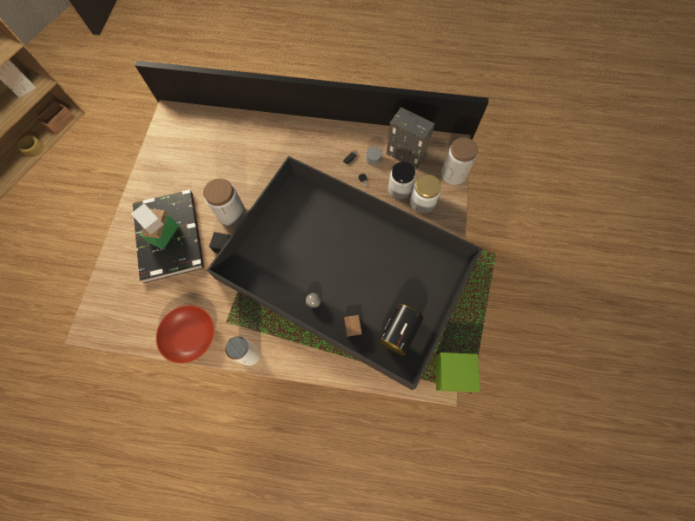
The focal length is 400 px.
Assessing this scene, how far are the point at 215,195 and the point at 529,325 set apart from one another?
4.747ft

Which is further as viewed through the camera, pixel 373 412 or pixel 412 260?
pixel 373 412

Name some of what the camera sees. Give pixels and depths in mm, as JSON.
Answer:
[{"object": "block", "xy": [218, 241], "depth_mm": 1106}, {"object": "can", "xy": [401, 329], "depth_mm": 980}, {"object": "jar", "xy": [425, 194], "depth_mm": 1088}]

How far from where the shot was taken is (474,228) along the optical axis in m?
1.962

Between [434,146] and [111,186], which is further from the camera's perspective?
[111,186]

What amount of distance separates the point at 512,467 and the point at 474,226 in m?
1.055

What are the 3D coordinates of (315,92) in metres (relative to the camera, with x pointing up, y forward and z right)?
(0.500, 1.199, -0.094)

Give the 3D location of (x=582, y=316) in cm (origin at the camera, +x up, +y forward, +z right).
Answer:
(-25.1, 180.4, 105.1)

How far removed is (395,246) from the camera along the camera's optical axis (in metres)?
1.137

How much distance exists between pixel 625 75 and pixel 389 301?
221.4 cm

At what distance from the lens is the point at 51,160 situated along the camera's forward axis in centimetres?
213.6

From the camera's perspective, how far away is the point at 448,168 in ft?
3.773

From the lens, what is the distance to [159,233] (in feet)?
3.490

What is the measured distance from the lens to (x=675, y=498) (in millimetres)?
1551

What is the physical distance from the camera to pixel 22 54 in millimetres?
1933

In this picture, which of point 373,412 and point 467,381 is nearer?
point 467,381

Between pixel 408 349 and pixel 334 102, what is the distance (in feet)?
2.495

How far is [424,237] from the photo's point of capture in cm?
114.5
